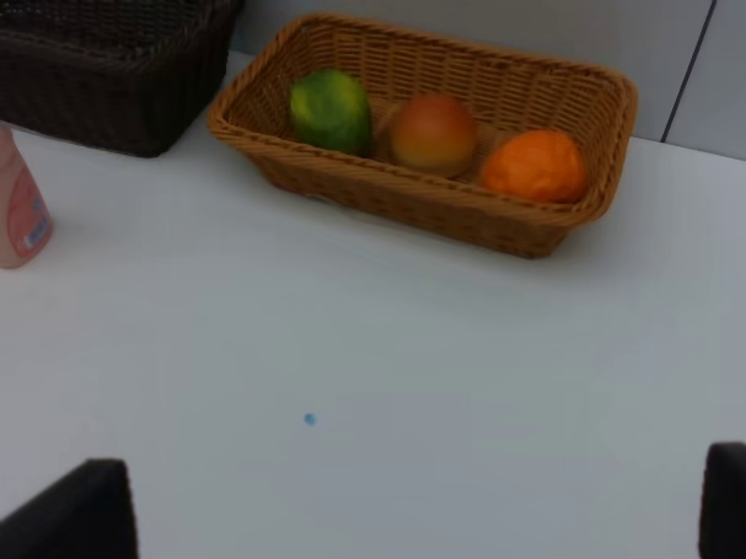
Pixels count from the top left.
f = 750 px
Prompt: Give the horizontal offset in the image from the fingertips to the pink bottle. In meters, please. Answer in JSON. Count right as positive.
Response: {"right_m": -0.232}

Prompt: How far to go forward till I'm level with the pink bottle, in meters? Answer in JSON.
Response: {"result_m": 0.379}

